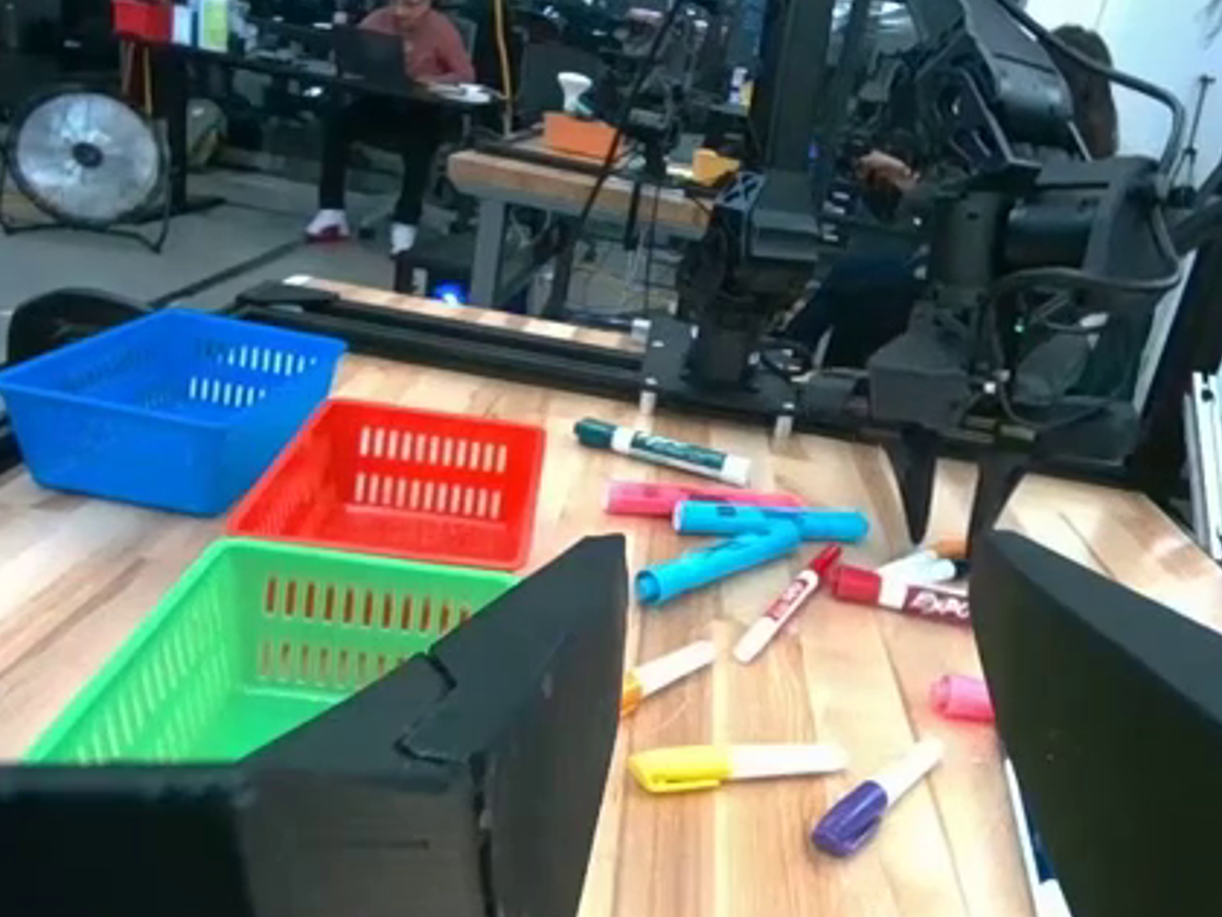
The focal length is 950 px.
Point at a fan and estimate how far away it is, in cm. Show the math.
Pixel: (85, 155)
Opposite edges: (78, 228), (95, 92)
Span in pixels = √((95 − 78)² + (228 − 92)²) = 137 px
Real span ≈ 50.2 cm
Distance = focal length × real span ÷ span in pixels = 950 × 50.2 ÷ 137 = 348.1 cm
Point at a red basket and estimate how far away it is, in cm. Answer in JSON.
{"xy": [397, 481], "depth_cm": 50.1}
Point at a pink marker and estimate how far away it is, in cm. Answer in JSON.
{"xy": [635, 499], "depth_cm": 55.9}
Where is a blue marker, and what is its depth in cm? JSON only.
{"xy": [667, 580], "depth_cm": 47.0}
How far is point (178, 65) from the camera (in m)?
3.442
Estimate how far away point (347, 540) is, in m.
0.470
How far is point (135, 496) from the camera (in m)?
0.454
